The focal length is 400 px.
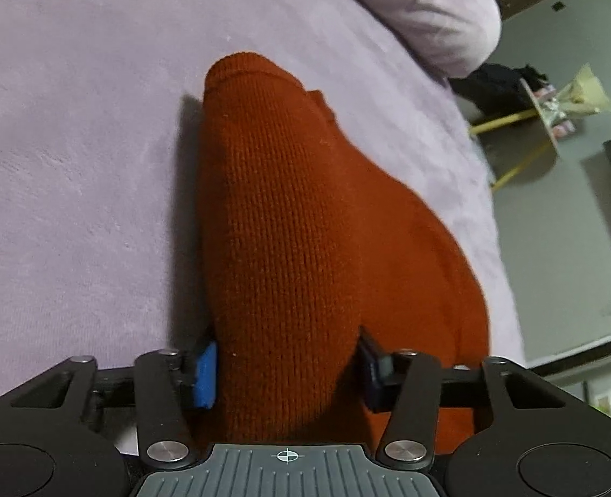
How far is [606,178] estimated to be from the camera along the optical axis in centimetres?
160.3

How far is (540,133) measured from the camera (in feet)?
6.19

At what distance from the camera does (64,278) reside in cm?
12.3

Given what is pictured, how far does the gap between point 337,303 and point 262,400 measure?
0.04 meters

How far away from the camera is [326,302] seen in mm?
126

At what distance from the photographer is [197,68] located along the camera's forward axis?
21.6cm

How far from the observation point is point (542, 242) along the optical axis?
69.83 inches

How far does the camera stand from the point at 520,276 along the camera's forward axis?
1.80 m

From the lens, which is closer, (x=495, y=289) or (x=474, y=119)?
(x=495, y=289)

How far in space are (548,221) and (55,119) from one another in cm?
212.6

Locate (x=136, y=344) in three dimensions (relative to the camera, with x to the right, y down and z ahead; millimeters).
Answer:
(-61, 35, 135)

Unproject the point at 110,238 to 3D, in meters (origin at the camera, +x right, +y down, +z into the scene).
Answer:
(-0.075, -0.003, 0.142)

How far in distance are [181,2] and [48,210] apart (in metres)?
0.18

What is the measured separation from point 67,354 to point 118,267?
4.0 centimetres

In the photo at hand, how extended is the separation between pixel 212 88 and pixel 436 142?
0.41m

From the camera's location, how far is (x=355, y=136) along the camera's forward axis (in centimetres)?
33.5

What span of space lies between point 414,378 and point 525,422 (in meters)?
0.03

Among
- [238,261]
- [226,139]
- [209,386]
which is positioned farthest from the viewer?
[226,139]

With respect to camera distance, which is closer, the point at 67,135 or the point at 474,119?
the point at 67,135

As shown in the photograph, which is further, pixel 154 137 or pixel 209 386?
pixel 154 137

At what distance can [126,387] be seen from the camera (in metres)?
0.09

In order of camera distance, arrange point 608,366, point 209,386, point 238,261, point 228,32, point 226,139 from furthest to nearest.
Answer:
point 608,366 > point 228,32 > point 226,139 > point 238,261 > point 209,386

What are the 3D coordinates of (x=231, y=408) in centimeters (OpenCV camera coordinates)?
(-2.1, 4.8, 11.2)
